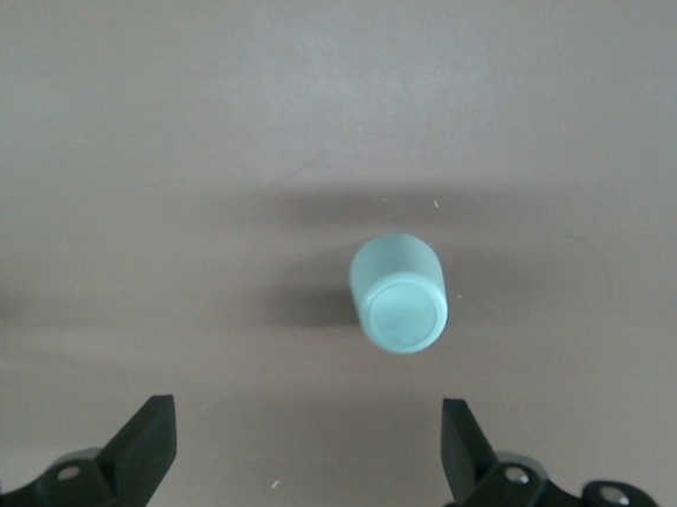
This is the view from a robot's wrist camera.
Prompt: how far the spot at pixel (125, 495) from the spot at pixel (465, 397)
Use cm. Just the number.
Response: 33.1

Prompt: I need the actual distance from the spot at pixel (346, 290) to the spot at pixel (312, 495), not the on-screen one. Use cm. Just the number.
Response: 20.7

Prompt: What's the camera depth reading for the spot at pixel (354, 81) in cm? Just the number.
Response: 33.8

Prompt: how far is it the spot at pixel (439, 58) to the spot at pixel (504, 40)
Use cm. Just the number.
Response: 4.9

